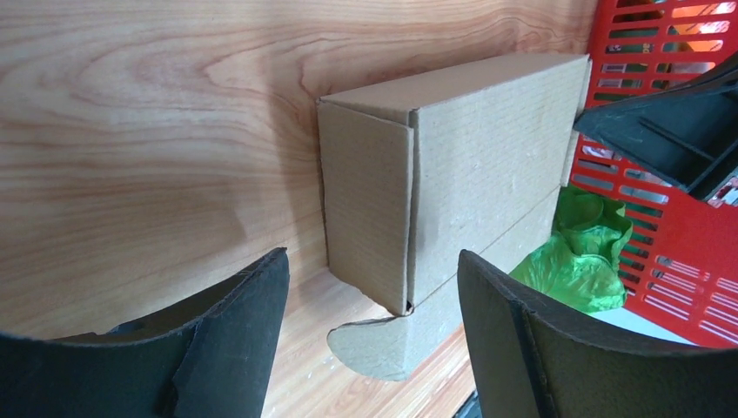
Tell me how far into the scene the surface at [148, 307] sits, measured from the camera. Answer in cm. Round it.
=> 14 cm, roughly.
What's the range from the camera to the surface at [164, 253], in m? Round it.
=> About 0.13 m from the camera.
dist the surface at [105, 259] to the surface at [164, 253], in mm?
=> ~18 mm
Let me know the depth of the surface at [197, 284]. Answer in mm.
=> About 148 mm from the camera.
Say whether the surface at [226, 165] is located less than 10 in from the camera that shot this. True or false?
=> True.
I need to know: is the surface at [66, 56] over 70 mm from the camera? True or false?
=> True.
